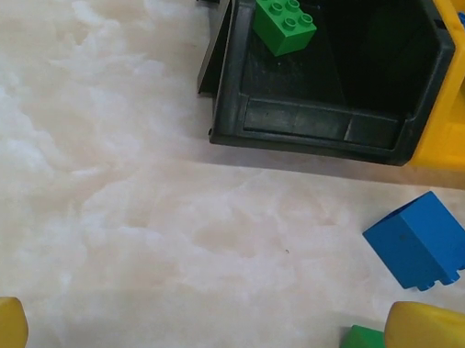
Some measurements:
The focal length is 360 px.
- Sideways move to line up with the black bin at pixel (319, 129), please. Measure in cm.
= 6.1 to the right
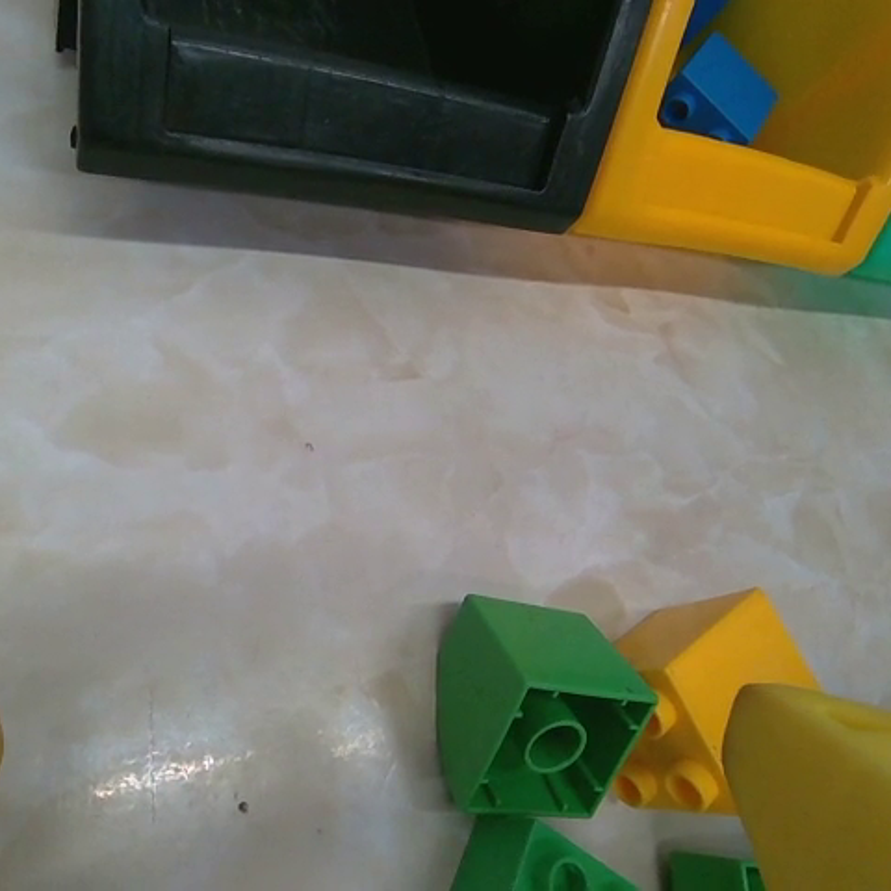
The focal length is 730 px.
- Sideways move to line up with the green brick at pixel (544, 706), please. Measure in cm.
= 3.6 to the right
